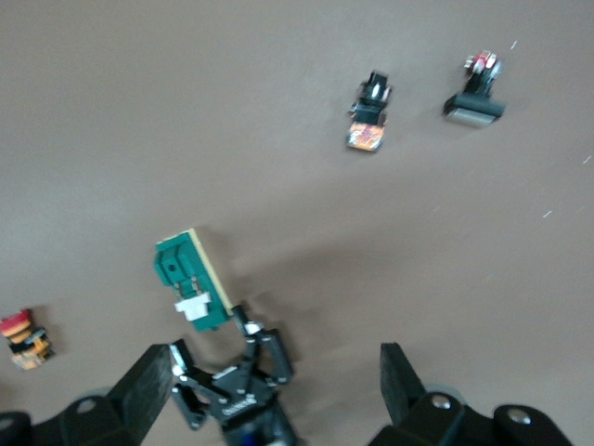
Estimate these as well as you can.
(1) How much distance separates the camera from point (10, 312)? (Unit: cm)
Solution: About 48.7 cm.
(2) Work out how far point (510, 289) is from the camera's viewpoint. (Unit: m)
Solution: The camera is 0.418 m from point (510, 289).
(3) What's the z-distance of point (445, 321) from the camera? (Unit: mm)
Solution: Its depth is about 434 mm.
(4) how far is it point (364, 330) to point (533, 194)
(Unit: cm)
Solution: That's roughly 24.7 cm.
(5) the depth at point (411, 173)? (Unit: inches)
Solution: The depth is 15.7 in.
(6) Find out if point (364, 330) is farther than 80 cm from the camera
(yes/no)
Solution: no
